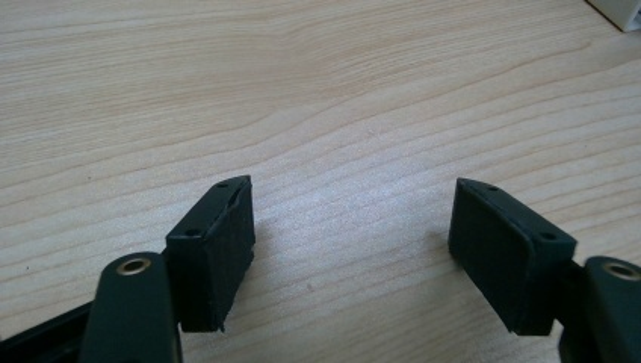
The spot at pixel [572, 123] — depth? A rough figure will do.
~5 in
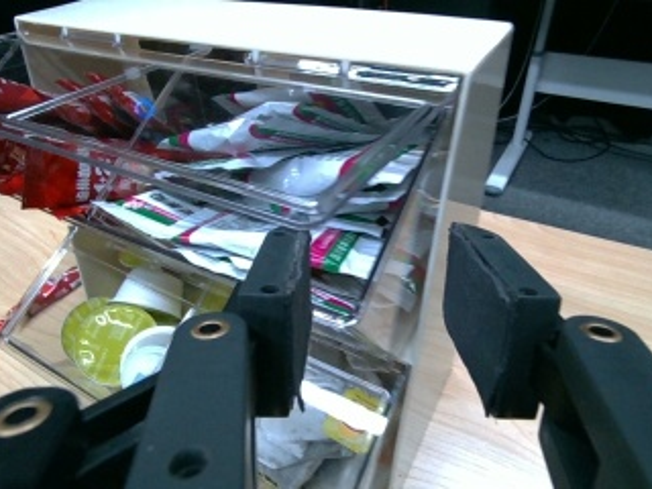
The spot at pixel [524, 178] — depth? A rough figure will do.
~65 in
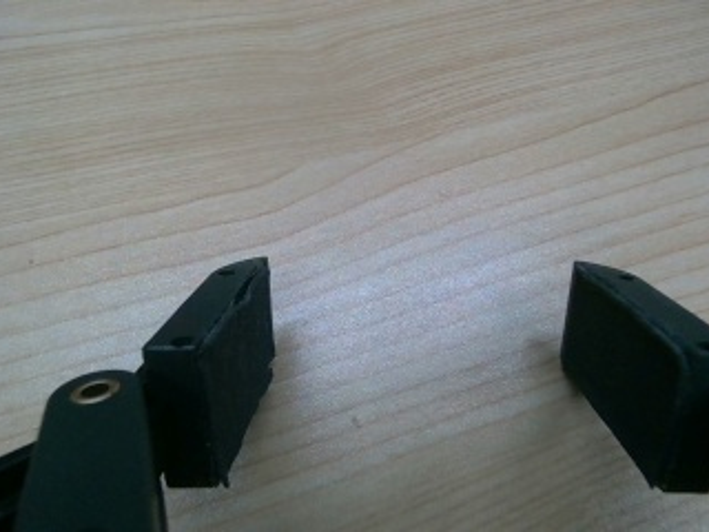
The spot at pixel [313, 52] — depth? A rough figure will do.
~6 in
